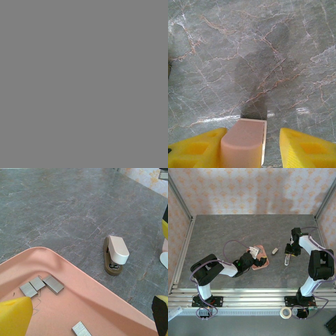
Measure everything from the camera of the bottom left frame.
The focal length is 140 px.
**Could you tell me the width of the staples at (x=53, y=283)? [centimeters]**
1.3 cm

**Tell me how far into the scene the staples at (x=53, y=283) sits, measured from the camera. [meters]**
0.173 m

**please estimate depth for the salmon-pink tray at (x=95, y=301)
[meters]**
0.158 m

